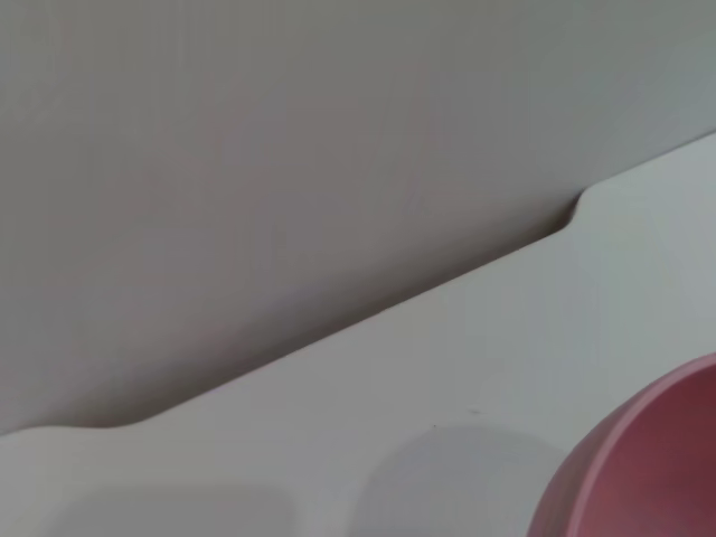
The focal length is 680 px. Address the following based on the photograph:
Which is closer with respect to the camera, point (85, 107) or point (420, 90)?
point (85, 107)

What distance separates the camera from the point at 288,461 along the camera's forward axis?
1.092 ft

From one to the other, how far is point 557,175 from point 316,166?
0.714ft

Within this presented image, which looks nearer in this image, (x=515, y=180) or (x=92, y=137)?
(x=92, y=137)

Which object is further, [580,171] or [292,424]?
[580,171]

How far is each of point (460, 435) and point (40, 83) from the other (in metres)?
0.25

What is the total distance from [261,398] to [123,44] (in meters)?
0.20

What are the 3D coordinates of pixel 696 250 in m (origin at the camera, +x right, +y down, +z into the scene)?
(0.237, -0.015, 0.472)

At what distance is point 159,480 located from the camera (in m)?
0.32

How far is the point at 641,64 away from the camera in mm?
430

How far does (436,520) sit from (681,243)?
28.0cm

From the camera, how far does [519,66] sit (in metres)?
0.36

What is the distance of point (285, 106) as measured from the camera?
11.18 inches

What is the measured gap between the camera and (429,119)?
0.34 meters

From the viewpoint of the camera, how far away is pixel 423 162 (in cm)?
36.9

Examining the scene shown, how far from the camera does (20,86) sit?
0.22m

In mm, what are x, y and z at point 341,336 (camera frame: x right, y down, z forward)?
(-5, 38, 394)
